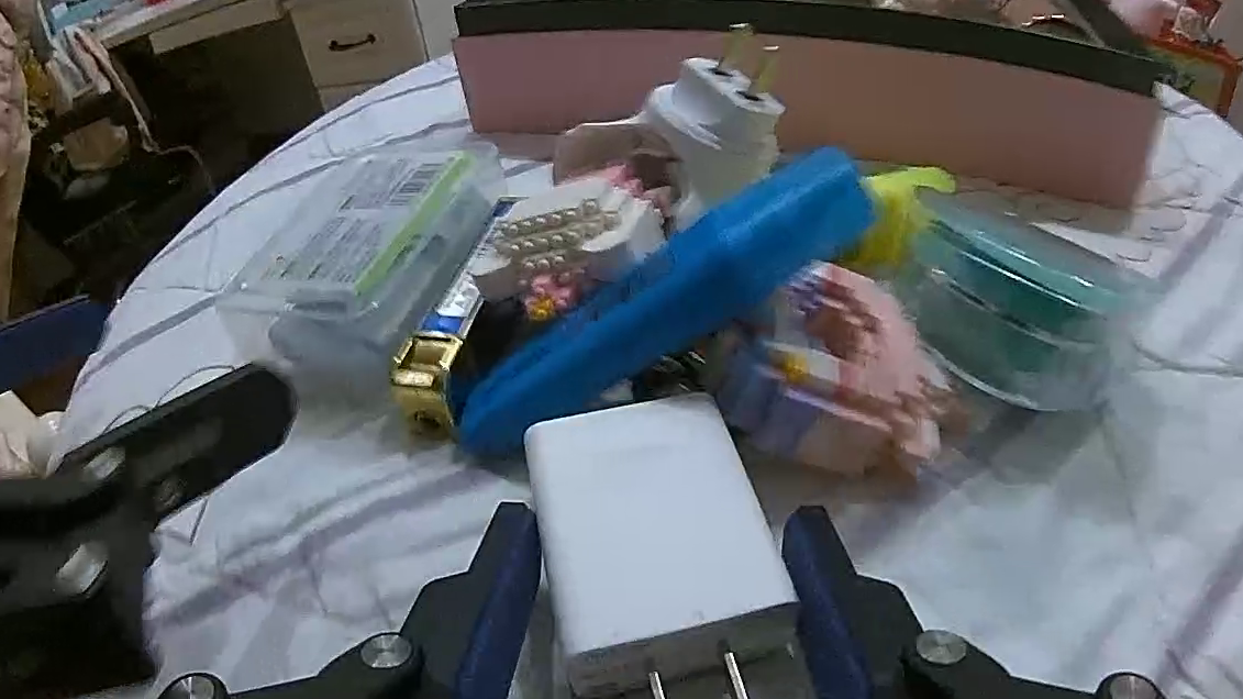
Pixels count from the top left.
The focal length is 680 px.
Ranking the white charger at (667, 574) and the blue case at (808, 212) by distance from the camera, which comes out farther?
blue case

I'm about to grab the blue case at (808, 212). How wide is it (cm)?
2.0

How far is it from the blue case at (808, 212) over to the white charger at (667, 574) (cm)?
6.9

